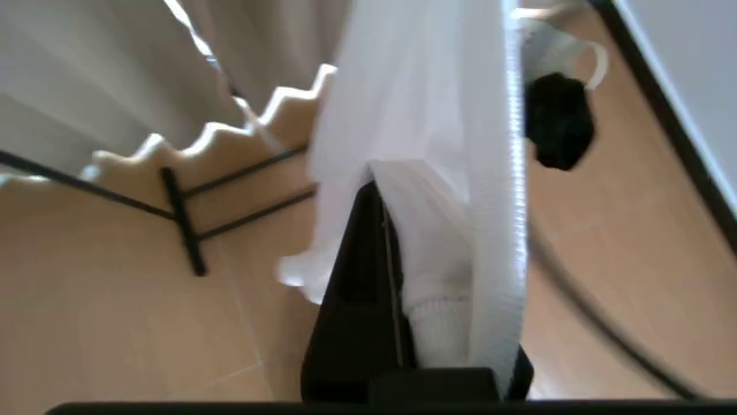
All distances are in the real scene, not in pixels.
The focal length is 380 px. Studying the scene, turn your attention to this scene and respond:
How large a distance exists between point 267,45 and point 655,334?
1544 mm

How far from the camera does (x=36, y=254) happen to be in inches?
49.80

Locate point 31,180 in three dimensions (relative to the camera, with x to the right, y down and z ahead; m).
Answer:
(-1.155, -0.086, 1.304)

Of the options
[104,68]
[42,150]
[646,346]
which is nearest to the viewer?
[104,68]

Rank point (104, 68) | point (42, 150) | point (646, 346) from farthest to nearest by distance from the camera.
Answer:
point (646, 346)
point (42, 150)
point (104, 68)

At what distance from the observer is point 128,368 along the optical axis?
1.203 meters

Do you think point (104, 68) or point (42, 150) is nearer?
point (104, 68)

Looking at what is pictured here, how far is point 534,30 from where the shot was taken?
114.7 centimetres

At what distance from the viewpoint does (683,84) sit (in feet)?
4.245

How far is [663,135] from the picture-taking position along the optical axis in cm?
141.1

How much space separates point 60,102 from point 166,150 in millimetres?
431

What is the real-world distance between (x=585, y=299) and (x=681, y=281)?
34.8 centimetres

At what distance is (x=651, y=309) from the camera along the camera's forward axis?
50.22 inches

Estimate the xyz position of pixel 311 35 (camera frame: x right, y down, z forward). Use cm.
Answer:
(-15.4, -49.1, 109.1)

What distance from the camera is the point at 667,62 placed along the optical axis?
1.319 metres

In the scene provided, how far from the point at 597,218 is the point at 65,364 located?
1851 millimetres

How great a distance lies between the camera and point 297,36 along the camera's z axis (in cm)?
102.0

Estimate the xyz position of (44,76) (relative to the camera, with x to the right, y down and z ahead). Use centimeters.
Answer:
(-69.8, -28.0, 82.1)

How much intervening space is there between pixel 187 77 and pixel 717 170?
5.626 ft

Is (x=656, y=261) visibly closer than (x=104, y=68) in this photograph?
No

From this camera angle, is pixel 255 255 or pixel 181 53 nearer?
pixel 181 53

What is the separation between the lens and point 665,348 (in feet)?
4.105

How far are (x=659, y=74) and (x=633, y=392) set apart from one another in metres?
1.108
